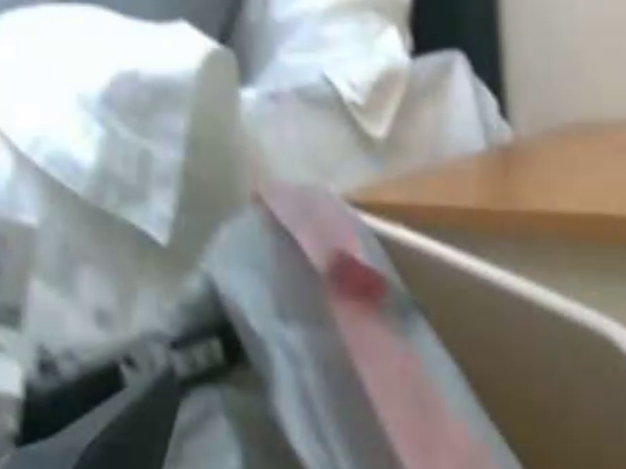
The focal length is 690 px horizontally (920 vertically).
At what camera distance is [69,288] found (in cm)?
58.7

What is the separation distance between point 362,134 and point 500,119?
0.223 meters

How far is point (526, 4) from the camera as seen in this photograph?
33.26 inches

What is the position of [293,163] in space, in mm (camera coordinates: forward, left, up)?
(738, 18, 55)

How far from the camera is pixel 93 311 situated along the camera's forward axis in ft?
1.943

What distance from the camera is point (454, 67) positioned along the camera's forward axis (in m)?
0.860

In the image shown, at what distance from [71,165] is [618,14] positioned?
56.3 centimetres

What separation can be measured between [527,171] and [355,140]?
24.9 centimetres

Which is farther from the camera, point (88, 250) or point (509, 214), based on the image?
point (88, 250)

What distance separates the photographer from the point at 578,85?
0.790 meters

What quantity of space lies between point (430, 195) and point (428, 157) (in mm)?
267

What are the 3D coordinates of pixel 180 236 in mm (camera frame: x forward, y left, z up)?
(523, 95, -2)

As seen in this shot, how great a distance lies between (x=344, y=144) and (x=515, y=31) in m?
0.274

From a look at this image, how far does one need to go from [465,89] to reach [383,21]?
12.5cm

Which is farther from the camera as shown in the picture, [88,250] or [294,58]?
[294,58]

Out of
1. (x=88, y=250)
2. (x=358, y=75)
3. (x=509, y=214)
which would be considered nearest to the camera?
(x=509, y=214)

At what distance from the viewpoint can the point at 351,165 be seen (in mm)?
763

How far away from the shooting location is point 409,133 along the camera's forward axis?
805mm

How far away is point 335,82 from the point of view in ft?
2.518

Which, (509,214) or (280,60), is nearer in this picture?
(509,214)

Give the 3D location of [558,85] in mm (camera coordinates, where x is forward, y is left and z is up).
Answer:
(816, -299, 137)

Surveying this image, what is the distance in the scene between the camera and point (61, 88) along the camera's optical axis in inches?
21.42

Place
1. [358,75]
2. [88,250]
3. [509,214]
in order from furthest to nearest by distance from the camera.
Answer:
[358,75]
[88,250]
[509,214]
